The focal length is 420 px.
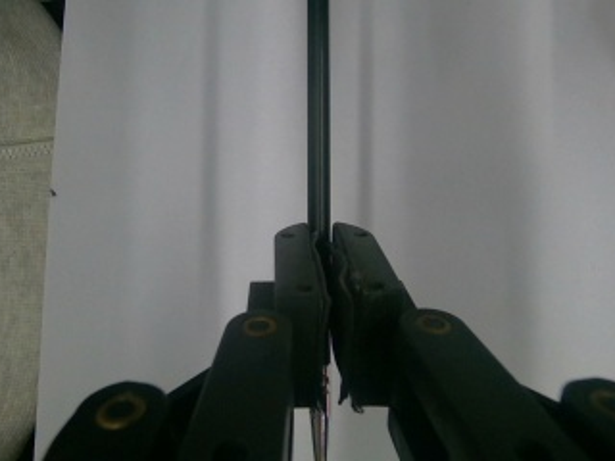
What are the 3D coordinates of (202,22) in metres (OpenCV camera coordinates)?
(-0.049, -0.097, 0.192)

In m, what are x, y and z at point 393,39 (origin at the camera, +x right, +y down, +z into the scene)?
(0.040, -0.089, 0.197)

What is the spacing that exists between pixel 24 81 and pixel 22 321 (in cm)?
13.8

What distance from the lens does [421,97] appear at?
19.6cm

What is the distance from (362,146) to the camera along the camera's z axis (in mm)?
194

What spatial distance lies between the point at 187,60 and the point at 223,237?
0.084m

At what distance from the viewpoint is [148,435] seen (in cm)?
4.9

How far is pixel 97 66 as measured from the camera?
7.40 inches

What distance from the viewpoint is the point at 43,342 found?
0.180m

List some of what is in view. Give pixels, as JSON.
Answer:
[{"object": "thin black rod", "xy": [316, 116]}]

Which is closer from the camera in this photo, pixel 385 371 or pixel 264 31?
pixel 385 371

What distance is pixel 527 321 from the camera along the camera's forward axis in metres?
0.195

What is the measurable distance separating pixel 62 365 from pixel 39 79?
0.170m

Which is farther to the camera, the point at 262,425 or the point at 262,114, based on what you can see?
the point at 262,114

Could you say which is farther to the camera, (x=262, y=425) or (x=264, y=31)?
(x=264, y=31)

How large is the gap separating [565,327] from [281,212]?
0.140 m

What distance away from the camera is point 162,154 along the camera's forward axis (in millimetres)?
188

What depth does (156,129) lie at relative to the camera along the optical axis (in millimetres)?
188
